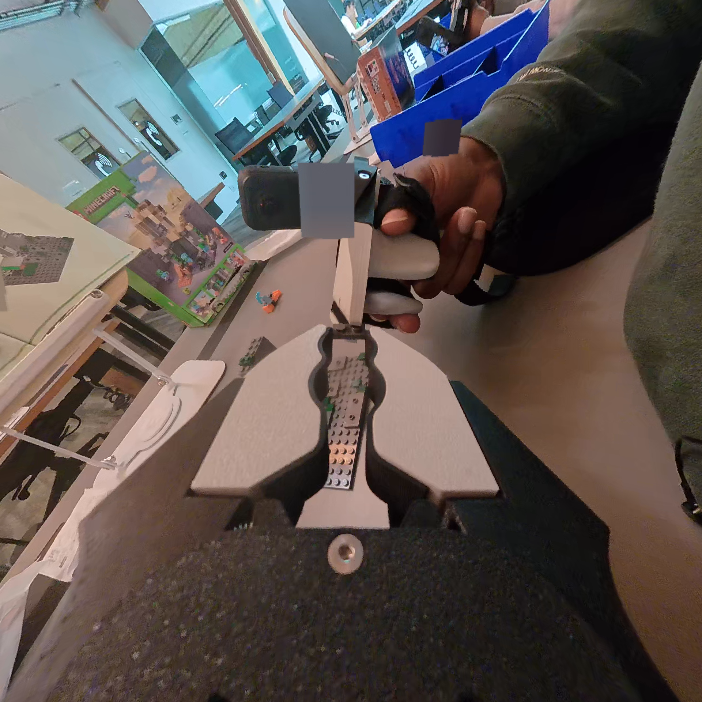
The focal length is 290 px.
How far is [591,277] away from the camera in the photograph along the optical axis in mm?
225

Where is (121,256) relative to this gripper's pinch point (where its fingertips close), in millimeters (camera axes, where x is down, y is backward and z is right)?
(-128, -284, -331)

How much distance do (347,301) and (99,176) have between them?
226.67 inches

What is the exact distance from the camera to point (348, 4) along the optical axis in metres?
4.752

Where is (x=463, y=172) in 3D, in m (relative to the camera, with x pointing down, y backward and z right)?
(-0.126, -0.207, 0.079)

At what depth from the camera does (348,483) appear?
224 mm

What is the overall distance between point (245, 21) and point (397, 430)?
20.423 ft

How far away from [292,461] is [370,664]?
37 mm

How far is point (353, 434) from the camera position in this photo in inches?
9.76

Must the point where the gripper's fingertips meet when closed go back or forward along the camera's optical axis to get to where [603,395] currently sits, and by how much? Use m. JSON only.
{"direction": "forward", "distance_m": 0.032}

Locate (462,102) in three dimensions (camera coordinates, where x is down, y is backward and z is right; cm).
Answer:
(-43.0, -50.9, 19.2)

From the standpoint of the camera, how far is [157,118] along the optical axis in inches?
185.72

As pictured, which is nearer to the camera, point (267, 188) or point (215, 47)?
point (267, 188)

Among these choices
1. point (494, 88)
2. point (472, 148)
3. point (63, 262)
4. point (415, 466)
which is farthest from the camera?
point (494, 88)

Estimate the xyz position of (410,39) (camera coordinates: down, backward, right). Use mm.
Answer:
(-2245, -2121, 428)

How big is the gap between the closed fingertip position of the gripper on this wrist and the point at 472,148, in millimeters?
180

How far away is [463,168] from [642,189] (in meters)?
0.146

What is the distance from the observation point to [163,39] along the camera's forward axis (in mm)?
4407

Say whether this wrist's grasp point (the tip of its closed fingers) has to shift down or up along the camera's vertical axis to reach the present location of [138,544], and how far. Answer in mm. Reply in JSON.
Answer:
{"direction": "down", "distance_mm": 44}

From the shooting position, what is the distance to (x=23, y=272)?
345 millimetres

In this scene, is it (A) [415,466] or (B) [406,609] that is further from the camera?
(A) [415,466]

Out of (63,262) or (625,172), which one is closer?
(625,172)

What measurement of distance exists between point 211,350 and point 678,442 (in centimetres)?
55.3

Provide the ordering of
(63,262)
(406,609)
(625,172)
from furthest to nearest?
(63,262)
(625,172)
(406,609)

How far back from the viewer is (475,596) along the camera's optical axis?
4.5 cm

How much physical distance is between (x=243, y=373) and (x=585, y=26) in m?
0.376

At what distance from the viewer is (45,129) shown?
360.7 centimetres
